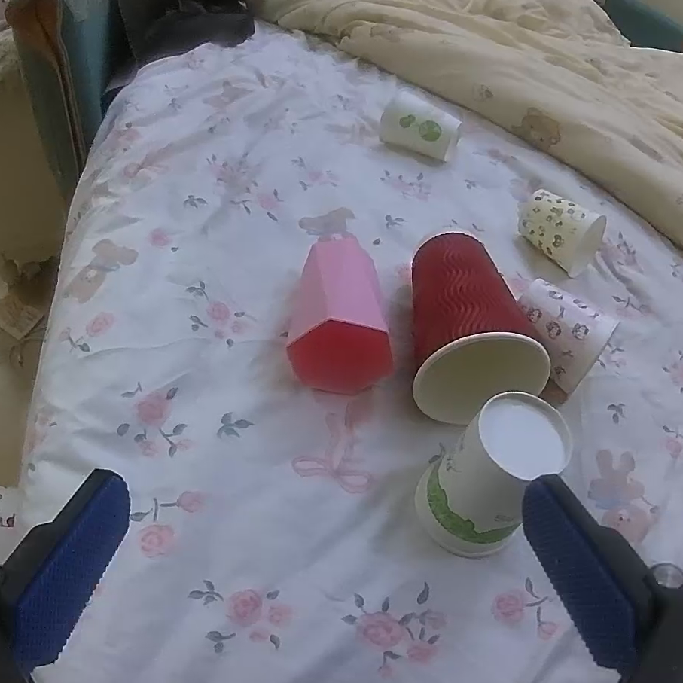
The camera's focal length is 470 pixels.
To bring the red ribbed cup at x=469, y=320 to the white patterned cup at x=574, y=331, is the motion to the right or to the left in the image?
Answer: Right.
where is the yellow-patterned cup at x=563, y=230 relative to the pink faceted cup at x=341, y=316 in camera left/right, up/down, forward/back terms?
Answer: Right: 20.8 centimetres, up: 8.8 centimetres, forward: 11.5 centimetres.
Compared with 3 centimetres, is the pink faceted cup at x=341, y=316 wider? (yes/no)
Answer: Yes.
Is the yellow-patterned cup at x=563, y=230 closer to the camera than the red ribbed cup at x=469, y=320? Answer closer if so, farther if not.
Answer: Farther.
